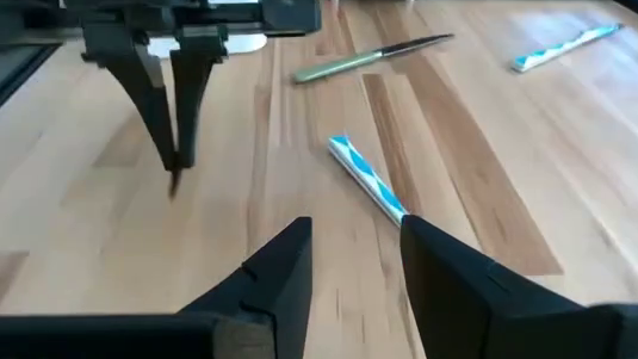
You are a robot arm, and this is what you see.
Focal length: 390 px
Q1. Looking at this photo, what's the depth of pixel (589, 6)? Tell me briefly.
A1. Approximately 54.0 cm.

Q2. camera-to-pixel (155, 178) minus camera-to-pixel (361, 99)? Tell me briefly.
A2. Roughly -8.0 cm.

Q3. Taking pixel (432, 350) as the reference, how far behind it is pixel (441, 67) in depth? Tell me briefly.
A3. Approximately 31.4 cm.

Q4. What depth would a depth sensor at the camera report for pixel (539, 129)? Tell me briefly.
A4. That's 32.5 cm.

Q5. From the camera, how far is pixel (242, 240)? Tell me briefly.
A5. The depth is 23.4 cm.

